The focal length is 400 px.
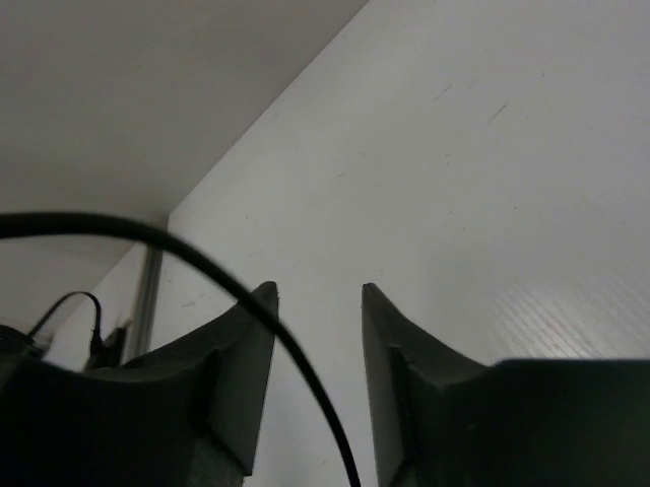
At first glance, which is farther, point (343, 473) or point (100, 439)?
point (343, 473)

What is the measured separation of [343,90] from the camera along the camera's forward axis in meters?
0.424

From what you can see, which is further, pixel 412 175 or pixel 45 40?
pixel 45 40

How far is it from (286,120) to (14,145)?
352 mm

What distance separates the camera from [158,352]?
8.2 centimetres

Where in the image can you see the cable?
(203, 258)

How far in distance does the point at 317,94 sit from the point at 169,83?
0.209 m

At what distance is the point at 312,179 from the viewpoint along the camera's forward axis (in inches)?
14.44

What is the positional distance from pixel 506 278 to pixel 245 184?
35.4cm

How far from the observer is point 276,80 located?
1.821ft

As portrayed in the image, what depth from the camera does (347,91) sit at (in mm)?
416

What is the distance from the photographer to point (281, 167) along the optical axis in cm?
42.9

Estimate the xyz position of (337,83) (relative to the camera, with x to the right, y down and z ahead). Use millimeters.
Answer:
(4, -176, 445)

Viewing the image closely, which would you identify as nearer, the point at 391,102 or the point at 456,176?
the point at 456,176

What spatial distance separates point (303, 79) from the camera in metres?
0.532

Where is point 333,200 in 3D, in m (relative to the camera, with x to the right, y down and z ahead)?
(0.000, -0.033, 0.324)

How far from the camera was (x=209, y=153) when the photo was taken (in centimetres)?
58.7

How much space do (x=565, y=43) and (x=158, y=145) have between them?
19.82 inches
